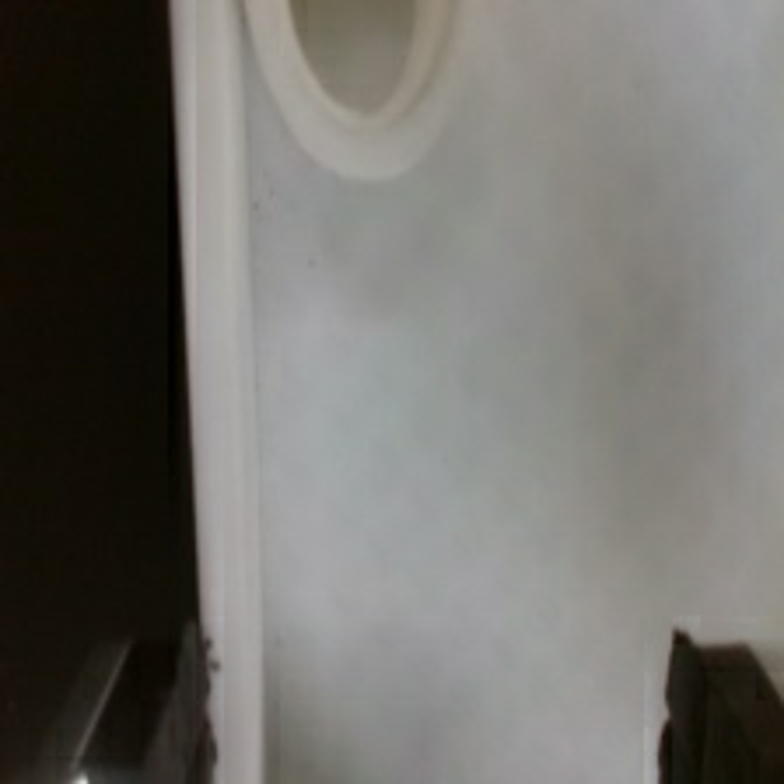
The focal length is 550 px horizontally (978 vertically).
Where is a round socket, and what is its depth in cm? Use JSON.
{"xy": [369, 78], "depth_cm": 10.7}
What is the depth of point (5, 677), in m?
0.115
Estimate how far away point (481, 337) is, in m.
0.118
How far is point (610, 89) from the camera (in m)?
0.115
